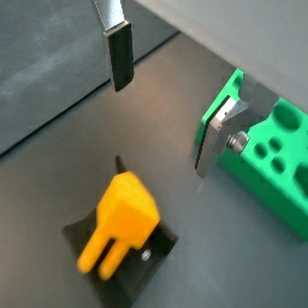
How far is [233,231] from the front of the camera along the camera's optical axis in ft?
1.029

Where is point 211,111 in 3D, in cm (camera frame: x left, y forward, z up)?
(-11.2, 34.7, 5.9)

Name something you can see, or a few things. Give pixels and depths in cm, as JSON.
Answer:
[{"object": "dark fixture", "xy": [147, 255], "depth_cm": 27.7}, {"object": "board", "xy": [271, 157], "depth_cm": 31.7}]

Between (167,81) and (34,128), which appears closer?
(34,128)

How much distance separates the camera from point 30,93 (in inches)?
13.62

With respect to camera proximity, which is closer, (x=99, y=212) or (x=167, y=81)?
(x=99, y=212)

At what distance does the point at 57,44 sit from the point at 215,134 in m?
0.368

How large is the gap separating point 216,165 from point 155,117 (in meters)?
0.143

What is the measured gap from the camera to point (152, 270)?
0.276 metres

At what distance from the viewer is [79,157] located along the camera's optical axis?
348 mm

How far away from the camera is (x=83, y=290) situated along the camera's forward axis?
0.266 meters

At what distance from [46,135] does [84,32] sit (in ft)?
0.578

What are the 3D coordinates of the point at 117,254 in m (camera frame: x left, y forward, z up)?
(0.042, 0.240, -0.097)

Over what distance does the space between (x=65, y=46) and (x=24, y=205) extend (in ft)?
0.774

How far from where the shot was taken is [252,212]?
0.329 meters

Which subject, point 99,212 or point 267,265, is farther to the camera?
point 267,265

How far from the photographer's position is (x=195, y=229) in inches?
12.23

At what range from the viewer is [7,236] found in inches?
11.26
